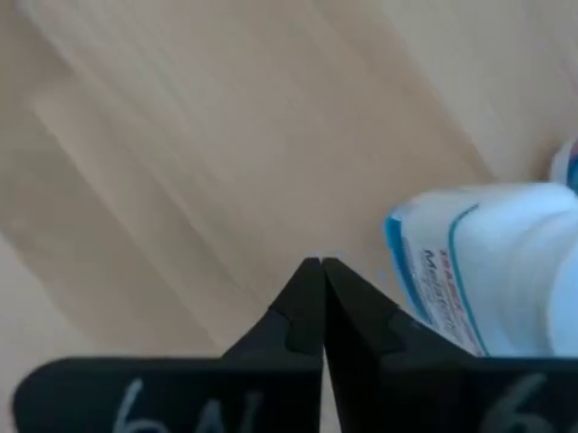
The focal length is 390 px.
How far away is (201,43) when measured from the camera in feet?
0.532

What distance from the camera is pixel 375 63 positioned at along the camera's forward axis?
0.159 metres

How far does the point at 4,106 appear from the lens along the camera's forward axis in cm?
17.2

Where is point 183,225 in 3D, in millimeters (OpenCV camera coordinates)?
(-49, 4, 179)

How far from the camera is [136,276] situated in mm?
179

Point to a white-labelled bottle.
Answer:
(514, 277)

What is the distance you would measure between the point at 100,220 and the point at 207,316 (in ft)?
0.217

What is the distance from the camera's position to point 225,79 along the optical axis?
163mm

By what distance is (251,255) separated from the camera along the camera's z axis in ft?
0.585

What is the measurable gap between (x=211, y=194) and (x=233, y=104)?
4.0 centimetres

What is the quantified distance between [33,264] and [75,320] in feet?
0.105

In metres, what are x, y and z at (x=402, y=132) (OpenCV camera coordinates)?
(0.047, -0.035, 0.161)

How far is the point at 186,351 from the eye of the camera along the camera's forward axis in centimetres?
18.1

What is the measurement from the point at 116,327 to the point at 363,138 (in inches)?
5.49

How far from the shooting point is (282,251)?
6.79 inches
